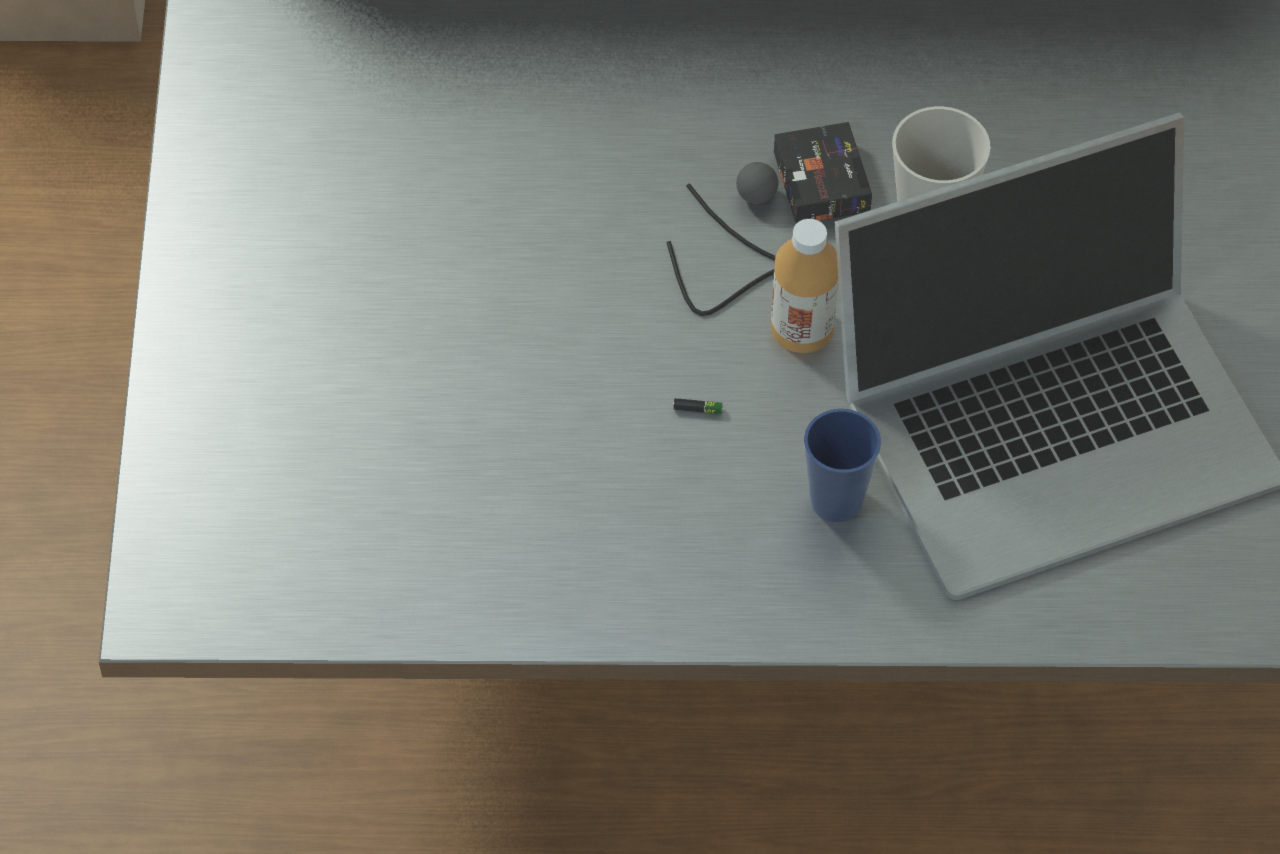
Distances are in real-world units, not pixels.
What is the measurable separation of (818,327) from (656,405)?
16.4cm

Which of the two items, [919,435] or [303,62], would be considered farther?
[303,62]

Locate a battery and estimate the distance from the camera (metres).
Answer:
[698, 406], 3.109 metres

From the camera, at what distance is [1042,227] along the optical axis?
10.050 feet

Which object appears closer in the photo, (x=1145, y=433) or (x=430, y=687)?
(x=1145, y=433)

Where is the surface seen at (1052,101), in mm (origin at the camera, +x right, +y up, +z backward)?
(399, 315, -3323)

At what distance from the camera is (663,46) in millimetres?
3358

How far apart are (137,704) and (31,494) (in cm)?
30.8

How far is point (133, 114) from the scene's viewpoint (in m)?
4.227

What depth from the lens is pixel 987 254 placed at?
120.42 inches

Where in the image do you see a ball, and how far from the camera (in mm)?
(757, 183), 3219 mm

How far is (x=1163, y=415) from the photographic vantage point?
3.102 m

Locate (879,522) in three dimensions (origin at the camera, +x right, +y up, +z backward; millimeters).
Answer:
(213, -85, -3052)

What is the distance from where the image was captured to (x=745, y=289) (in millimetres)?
3189

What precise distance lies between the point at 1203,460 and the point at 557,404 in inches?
22.96

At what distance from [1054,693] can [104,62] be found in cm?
143.5

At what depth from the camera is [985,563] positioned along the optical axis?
301.4 cm

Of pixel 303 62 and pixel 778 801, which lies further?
pixel 778 801

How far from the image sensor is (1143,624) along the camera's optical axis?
2995 mm
